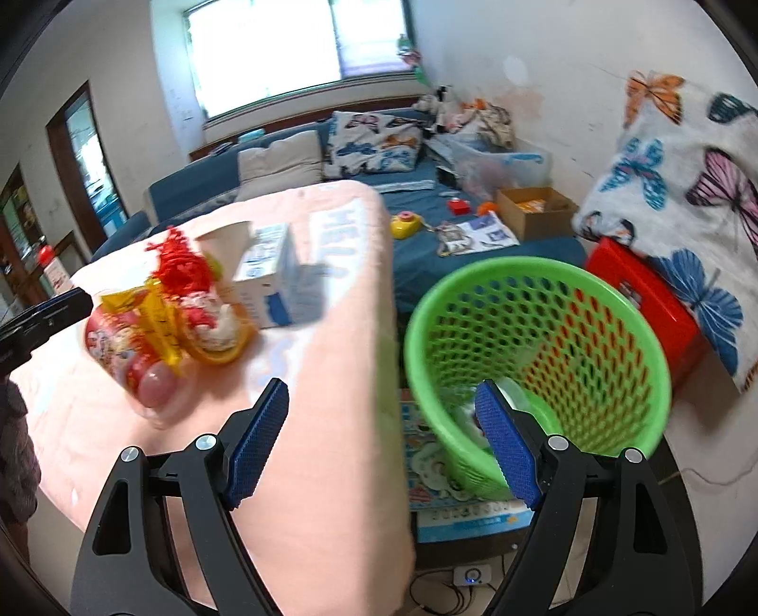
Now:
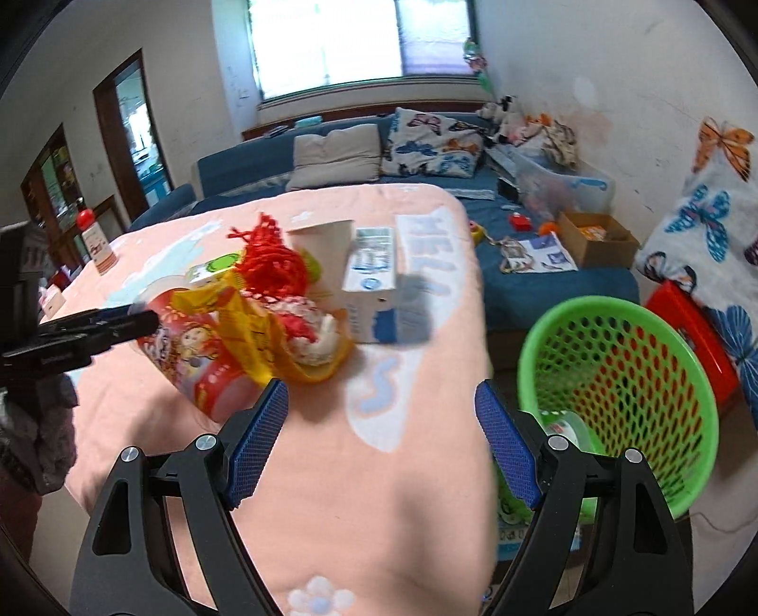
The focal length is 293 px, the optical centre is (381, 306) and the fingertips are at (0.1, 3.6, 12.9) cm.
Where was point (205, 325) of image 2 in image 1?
[132, 325]
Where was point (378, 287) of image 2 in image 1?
[261, 274]
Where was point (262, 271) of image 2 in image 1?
[170, 274]
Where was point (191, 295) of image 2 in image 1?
[113, 298]
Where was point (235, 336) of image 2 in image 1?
[149, 328]
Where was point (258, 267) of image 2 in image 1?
[167, 271]
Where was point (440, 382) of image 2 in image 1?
[326, 353]
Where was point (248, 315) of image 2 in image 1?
[154, 308]
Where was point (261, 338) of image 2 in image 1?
[164, 326]
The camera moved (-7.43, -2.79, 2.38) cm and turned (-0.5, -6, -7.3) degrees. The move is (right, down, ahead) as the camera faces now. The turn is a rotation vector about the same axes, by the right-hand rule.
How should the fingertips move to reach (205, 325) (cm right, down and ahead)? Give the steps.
Match in image 1: (132, 325)
Lens distortion: too large to triangulate
Depth ≈ 20.2 cm
Right of the camera ≈ -14.0 cm
Down from the camera ≈ 1.6 cm
Offset = (right, down, depth) - fingertips = (-14.0, 1.6, 20.2) - (0.1, 3.6, 12.9) = (-14.1, -2.0, 7.3) cm
Between the fingers? no
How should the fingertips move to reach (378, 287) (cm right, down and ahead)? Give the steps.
Match in image 1: (261, 274)
Lens distortion: too large to triangulate
Depth ≈ 22.8 cm
Right of the camera = (x - centre x) * depth / focal length = (378 - 381) * 22.8 / 293 = -0.2 cm
Down from the camera = (y - centre y) * depth / focal length = (287 - 306) * 22.8 / 293 = -1.5 cm
Offset = (right, down, depth) - fingertips = (-0.2, -1.5, 22.8) - (0.1, 3.6, 12.9) = (-0.3, -5.1, 9.9) cm
Between the fingers? no
